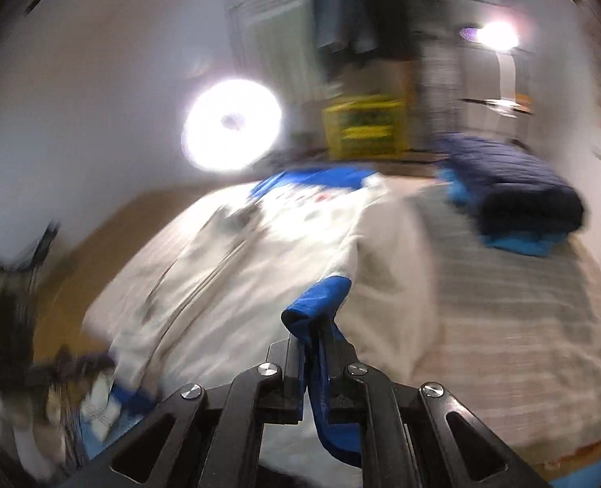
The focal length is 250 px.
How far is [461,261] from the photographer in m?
0.34

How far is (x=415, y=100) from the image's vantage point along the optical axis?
2.629 ft

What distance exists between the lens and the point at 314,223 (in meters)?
0.47

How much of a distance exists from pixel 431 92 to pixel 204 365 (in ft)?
3.64

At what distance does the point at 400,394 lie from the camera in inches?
2.57

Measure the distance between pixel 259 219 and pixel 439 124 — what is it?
2.926 feet

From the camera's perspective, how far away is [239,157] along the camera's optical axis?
2.954ft

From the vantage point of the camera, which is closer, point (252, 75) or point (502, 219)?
point (502, 219)

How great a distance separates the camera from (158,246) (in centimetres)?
58.5

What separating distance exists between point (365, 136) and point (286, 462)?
3.859ft

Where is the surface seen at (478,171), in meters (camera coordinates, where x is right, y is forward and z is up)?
(0.343, 0.377, 0.148)

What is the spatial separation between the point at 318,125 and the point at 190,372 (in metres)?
1.24

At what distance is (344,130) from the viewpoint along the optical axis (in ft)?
3.50

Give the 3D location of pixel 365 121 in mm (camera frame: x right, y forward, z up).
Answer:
(292, 1011, 563)

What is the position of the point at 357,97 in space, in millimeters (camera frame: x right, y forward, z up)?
(279, 1074, 746)

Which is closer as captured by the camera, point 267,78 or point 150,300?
point 150,300

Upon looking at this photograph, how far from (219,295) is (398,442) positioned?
33.7 centimetres

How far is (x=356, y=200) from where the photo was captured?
502mm

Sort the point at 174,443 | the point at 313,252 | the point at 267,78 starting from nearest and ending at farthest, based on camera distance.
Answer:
the point at 174,443 → the point at 313,252 → the point at 267,78

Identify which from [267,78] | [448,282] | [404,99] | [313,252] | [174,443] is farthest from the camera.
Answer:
[267,78]

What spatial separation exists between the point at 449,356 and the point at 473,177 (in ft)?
1.13

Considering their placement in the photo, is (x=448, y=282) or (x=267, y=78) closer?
(x=448, y=282)

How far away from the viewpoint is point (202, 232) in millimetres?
478
